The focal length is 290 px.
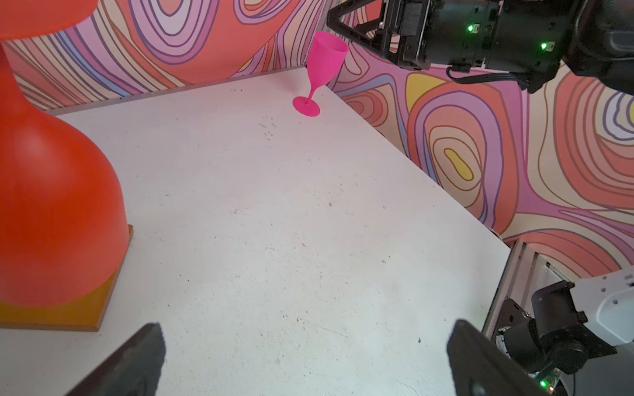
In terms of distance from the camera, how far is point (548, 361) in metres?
0.443

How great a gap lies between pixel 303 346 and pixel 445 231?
1.316 ft

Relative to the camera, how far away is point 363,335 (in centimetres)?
44.4

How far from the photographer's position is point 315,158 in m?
0.638

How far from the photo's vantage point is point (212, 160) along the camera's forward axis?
1.723ft

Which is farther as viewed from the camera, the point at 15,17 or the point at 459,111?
the point at 459,111

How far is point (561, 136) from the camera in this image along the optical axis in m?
0.611

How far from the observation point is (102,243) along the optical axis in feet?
0.582

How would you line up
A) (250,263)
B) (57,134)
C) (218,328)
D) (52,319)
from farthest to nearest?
(250,263)
(218,328)
(52,319)
(57,134)

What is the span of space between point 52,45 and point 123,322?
1.363 feet

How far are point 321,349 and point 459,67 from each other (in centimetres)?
35.9

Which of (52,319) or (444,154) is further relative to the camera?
(444,154)

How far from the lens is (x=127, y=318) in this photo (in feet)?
1.118

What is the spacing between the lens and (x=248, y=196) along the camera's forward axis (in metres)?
0.509

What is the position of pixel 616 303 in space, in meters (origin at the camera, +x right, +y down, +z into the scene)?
(0.358, 0.117, 0.382)

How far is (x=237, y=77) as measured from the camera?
0.728 metres

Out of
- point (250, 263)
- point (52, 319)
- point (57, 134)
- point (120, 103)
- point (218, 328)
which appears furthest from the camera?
point (120, 103)

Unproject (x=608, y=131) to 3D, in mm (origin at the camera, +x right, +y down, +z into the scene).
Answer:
(538, -118, 566)

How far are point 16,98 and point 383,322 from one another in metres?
0.473

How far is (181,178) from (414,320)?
43.5 centimetres

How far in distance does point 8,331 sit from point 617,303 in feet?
2.231

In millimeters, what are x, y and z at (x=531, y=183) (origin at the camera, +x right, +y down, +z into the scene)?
(474, -33, 678)

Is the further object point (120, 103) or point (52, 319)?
point (120, 103)
